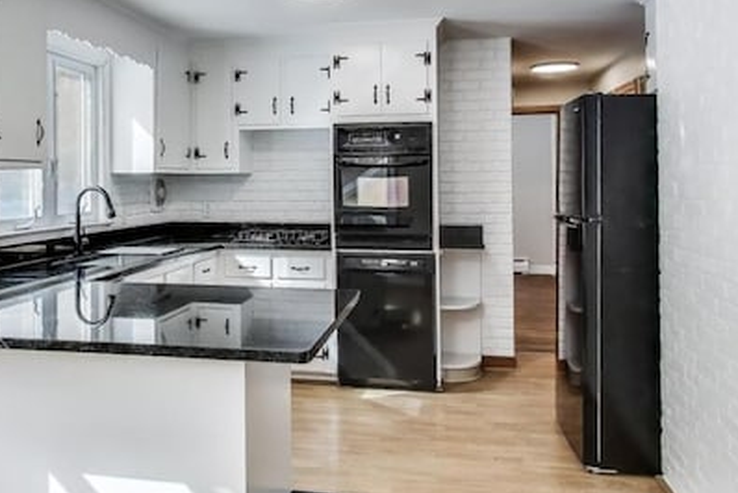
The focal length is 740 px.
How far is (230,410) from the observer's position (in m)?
2.07

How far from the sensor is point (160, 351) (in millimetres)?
1762

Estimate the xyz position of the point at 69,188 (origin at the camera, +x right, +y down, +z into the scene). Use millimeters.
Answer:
(-1756, -343, 4201)

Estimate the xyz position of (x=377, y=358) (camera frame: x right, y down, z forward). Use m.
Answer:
(0.04, 0.72, 4.86)

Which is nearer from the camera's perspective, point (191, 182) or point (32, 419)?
point (32, 419)

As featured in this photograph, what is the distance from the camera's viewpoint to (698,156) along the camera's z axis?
293 cm

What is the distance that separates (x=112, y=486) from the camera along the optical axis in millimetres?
2138

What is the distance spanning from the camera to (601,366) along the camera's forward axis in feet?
11.4

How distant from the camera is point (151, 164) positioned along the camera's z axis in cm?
459

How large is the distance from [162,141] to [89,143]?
46 cm

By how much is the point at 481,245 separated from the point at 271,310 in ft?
10.2

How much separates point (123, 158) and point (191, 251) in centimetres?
77

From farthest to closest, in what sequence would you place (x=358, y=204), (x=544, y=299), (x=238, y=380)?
(x=544, y=299) → (x=358, y=204) → (x=238, y=380)

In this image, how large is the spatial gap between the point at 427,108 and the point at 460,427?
1.96 metres

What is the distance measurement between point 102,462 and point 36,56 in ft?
6.34

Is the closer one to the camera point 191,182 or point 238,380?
point 238,380

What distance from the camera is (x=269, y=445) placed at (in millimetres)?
2321

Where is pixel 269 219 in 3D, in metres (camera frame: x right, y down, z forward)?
(-0.74, -0.20, 5.50)

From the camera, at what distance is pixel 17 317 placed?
2.09m

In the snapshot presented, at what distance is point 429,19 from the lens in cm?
468

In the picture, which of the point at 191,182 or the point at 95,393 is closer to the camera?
the point at 95,393

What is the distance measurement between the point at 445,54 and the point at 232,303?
3.53 m

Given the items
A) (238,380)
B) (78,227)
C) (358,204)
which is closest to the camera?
(238,380)
